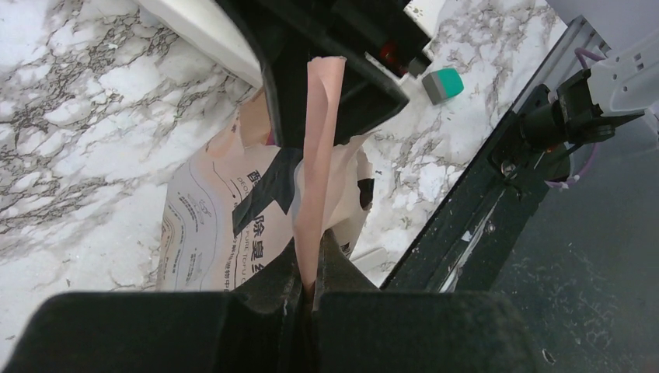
the spot at pixel (102, 252) depth value (millimetres) = 315
the spot at pixel (464, 264) depth (from camera) (millimetres) = 450
the spot at pixel (547, 308) distance from viewpoint (millimetres) = 486
excess range of the spot at pixel (143, 265) relative to the spot at pixel (284, 207) (millimetres) = 154
nearest to cam (the spot at pixel (20, 58)|the spot at pixel (420, 160)) = spot at pixel (20, 58)
distance from the spot at pixel (284, 207) to the spot at pixel (20, 58) (millimetres) = 345
